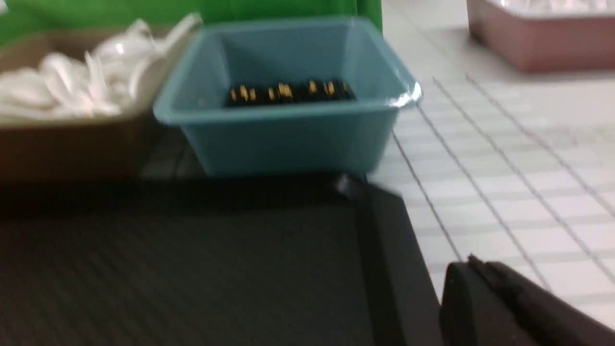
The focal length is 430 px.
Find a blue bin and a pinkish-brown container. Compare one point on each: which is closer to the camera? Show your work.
Blue bin: at (289, 129), depth ≈ 37.0 cm
Pinkish-brown container: at (538, 33), depth ≈ 62.2 cm
Compare the depths: 37.0 < 62.2
Closer to the camera: blue bin
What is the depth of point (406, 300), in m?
0.28
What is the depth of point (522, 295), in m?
0.09
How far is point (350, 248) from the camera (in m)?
0.35
